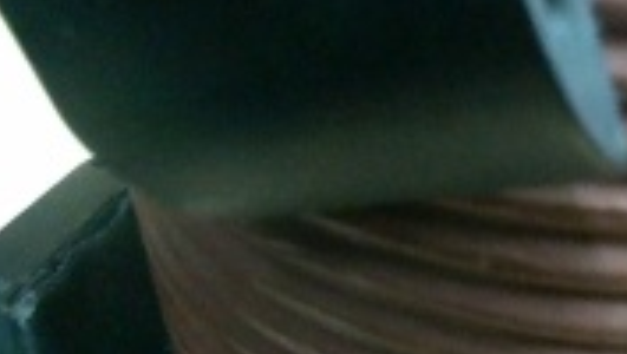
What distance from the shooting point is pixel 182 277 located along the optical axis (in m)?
0.068

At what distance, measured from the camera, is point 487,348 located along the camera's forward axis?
0.177ft

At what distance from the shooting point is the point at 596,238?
0.049m

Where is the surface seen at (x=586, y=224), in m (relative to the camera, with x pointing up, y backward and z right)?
(-0.003, -0.049, 0.018)

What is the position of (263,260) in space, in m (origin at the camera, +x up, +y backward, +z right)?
(-0.006, -0.059, -0.003)

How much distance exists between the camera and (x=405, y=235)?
0.053 metres

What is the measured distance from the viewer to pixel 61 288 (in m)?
0.074

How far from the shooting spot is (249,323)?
63 millimetres

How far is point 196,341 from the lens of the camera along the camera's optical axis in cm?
7.1

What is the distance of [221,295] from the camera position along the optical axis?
6.4cm

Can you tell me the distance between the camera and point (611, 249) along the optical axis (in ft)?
0.162

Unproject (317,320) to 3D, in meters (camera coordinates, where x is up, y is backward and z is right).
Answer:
(-0.011, -0.059, 0.001)
